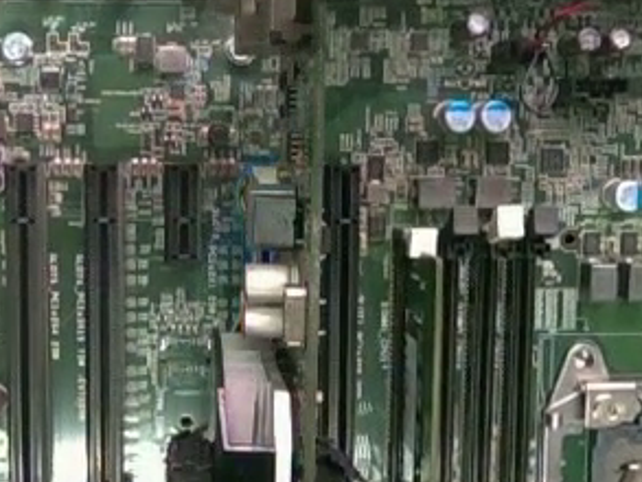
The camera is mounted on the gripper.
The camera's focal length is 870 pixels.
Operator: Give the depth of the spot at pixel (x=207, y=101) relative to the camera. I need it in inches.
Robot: Approximately 8.8 inches.
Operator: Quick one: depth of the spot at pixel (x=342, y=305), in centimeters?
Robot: Approximately 23.0 centimeters.
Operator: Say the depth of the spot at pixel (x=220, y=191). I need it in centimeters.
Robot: Approximately 22.6 centimeters.
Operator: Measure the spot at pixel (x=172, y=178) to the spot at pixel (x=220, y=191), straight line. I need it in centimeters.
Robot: Approximately 1.4 centimeters.
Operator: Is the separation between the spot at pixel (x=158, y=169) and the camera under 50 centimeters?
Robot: Yes.
